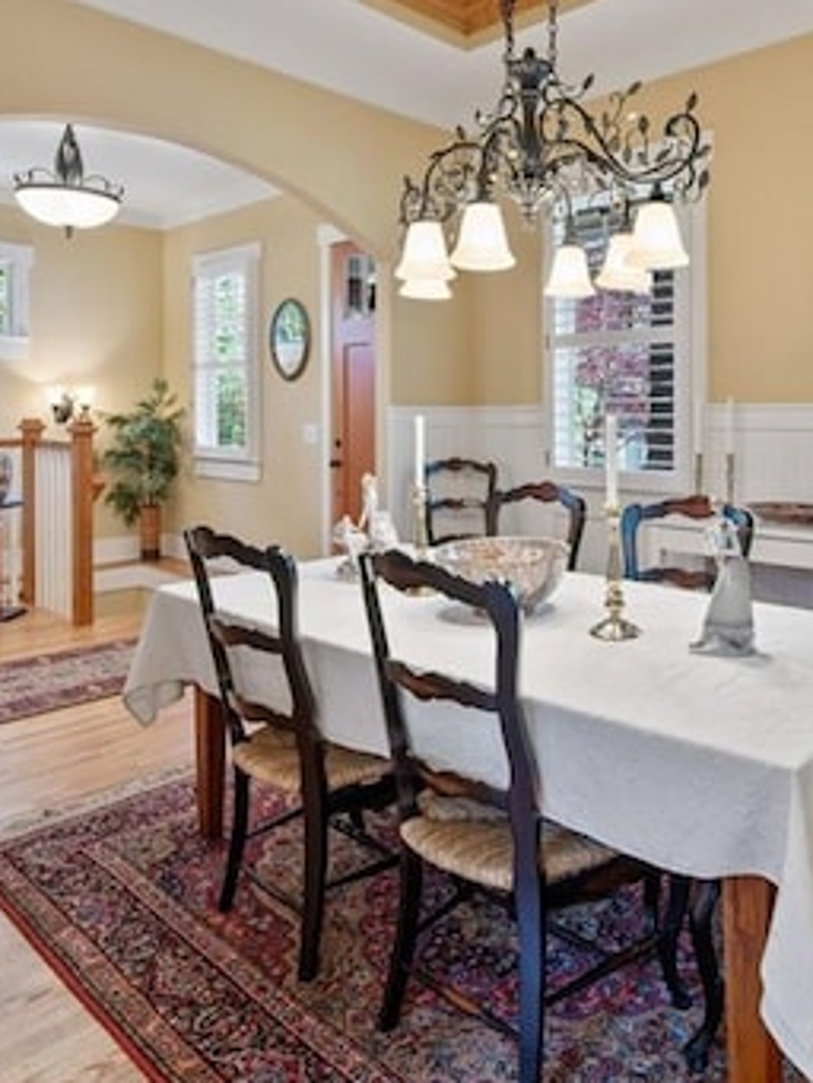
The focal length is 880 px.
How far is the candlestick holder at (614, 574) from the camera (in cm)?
203.9
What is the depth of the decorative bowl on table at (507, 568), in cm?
230.1
